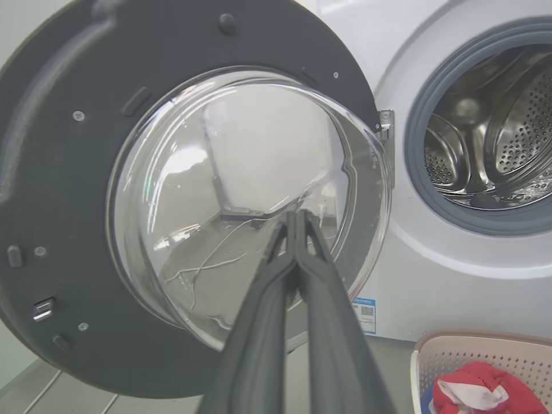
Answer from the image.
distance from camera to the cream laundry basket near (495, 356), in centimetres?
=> 47.2 cm.
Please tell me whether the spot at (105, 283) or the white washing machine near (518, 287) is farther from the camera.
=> The white washing machine near (518, 287).
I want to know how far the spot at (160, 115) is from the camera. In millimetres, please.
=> 235 mm.
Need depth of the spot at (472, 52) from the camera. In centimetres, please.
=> 36.8 cm.
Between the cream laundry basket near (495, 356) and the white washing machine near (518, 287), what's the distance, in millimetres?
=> 135 mm.
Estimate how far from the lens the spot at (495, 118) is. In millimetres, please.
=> 677 mm.
